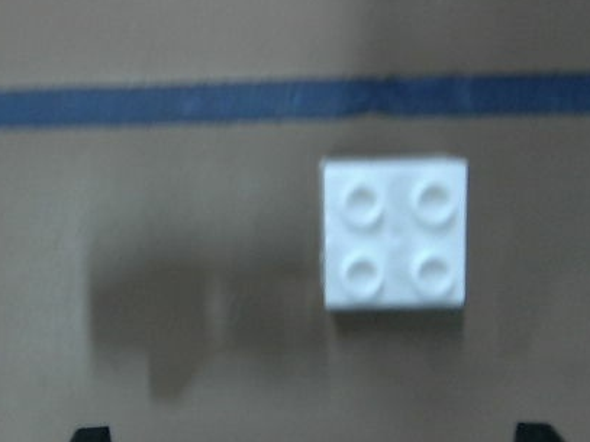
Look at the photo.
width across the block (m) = 0.03
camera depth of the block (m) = 0.15
